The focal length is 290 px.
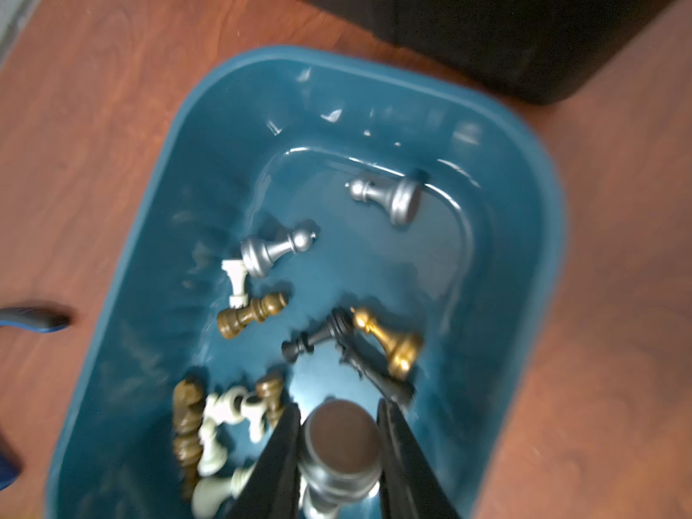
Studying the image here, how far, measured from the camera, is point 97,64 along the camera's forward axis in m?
0.220

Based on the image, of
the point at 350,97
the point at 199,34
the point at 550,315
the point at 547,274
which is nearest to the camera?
the point at 547,274

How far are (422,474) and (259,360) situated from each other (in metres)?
0.130

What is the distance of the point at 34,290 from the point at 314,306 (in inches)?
8.70

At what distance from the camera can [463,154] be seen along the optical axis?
0.129 metres

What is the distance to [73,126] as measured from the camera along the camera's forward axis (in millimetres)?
220

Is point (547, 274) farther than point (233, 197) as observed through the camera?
No

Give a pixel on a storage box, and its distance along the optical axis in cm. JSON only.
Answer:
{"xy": [391, 76], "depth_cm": 11.1}

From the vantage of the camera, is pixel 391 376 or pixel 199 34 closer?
pixel 391 376

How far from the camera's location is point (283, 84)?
136 millimetres

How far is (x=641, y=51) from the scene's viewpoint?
6.09 inches

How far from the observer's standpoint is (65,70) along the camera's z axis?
0.741 feet

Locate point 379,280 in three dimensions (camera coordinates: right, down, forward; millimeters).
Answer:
(19, 11, 167)

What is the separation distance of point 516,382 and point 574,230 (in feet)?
0.321

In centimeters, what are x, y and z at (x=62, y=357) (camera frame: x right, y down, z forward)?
(-20.4, 6.6, 20.8)

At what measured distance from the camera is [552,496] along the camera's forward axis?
0.498 feet

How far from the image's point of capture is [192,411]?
0.581ft
